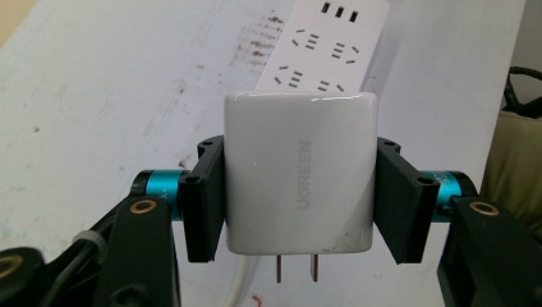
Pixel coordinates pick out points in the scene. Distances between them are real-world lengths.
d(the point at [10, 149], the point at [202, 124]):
19.0 cm
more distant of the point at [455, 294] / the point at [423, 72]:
the point at [423, 72]
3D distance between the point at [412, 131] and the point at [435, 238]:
9.7 cm
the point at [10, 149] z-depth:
27.0 cm
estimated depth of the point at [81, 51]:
29.6 cm
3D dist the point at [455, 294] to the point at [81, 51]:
36.8 cm
